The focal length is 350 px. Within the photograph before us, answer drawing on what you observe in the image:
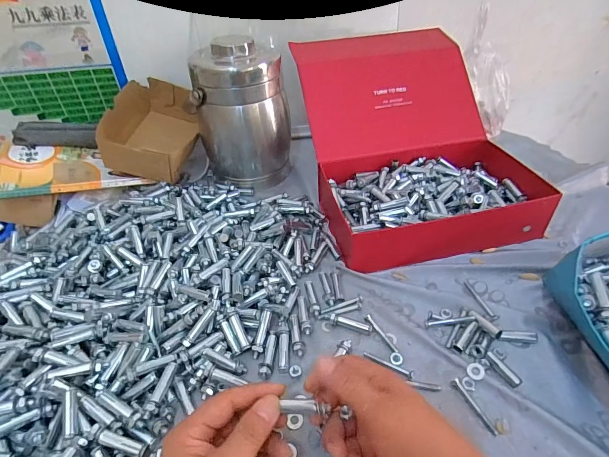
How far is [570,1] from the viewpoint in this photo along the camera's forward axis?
0.819 metres

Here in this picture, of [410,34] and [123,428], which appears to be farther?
[410,34]

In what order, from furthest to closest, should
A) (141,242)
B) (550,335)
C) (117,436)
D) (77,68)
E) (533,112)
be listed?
(533,112)
(77,68)
(141,242)
(550,335)
(117,436)

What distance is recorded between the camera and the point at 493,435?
329 mm

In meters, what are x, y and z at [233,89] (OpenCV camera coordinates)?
(-0.112, -0.220, 0.558)

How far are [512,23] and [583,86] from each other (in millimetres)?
305

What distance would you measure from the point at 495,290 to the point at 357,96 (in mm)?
372

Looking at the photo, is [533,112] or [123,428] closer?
[123,428]

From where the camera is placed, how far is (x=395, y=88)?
1.985 ft

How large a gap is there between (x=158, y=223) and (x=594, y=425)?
0.570m

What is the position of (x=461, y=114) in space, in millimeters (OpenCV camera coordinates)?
(268, -193, 599)

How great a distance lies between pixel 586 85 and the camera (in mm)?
966

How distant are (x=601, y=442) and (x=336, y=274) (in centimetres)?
30.5

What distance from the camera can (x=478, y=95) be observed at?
680 millimetres

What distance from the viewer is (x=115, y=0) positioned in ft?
2.035

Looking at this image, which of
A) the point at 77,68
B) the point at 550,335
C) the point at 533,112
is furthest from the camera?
the point at 533,112

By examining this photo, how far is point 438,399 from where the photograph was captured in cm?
35.8

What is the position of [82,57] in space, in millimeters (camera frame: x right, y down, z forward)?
(-417, -321, 661)

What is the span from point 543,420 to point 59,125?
0.864 m

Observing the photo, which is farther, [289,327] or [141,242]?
[141,242]

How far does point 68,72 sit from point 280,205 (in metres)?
0.497

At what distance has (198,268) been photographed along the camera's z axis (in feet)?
1.515

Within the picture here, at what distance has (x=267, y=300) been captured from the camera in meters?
0.449
